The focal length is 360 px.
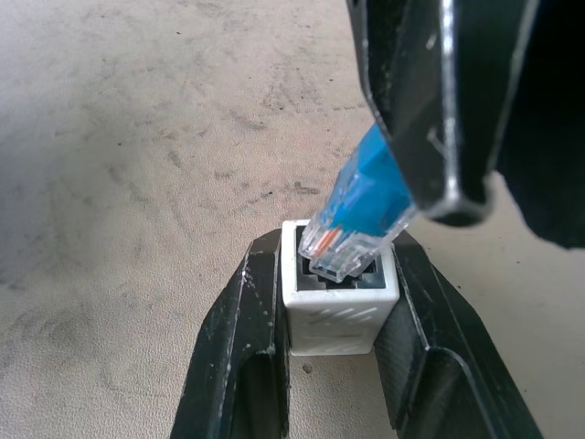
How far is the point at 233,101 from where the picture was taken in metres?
0.13

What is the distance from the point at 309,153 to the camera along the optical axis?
12.2 centimetres

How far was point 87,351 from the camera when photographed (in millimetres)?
83

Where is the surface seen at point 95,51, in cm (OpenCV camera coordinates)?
(-8.0, -6.9, 14.4)

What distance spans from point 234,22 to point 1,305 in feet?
0.46

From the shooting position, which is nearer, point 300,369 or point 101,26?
point 300,369

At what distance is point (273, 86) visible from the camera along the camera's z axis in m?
0.14

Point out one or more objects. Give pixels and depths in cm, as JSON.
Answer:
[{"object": "white coupler", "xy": [337, 301], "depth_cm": 6.7}]

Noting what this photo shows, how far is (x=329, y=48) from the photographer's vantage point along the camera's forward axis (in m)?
0.15

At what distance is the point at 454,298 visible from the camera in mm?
66

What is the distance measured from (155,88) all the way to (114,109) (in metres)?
0.02

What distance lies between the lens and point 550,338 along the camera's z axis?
91 millimetres

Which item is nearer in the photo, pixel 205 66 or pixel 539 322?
pixel 539 322

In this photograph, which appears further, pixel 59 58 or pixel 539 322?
pixel 59 58

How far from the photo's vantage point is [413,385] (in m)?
0.06

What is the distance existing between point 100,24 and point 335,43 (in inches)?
4.04

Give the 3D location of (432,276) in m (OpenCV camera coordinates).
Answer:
(0.027, 0.011, 0.070)

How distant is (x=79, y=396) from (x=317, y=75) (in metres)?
0.13
